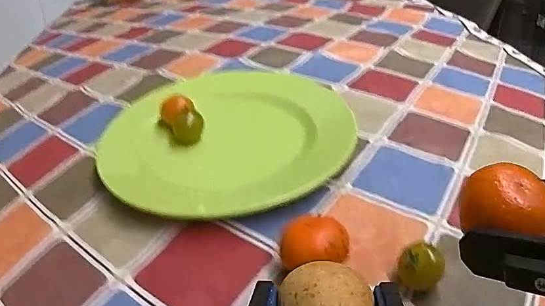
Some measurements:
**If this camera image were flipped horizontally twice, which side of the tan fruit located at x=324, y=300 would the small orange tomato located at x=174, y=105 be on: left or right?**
left

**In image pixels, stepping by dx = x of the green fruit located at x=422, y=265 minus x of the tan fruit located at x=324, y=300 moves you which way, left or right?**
right

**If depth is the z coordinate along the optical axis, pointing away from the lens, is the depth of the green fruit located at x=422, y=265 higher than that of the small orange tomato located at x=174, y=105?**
no

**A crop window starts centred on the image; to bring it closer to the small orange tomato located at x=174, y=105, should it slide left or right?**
left

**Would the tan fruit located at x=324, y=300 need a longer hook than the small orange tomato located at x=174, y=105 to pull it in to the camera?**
no

